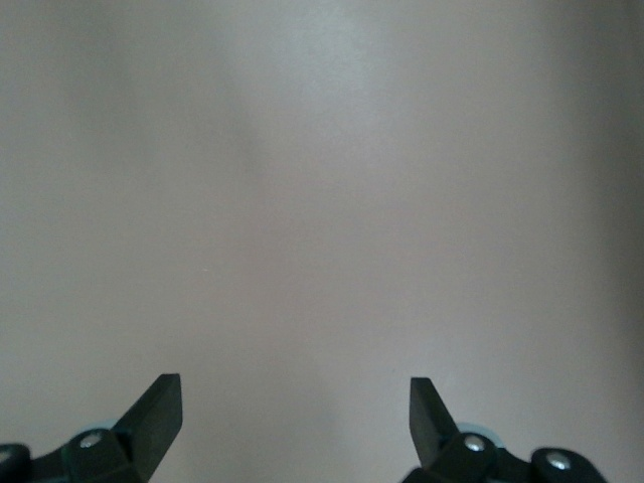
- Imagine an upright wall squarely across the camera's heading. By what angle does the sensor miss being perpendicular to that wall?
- ~2°.
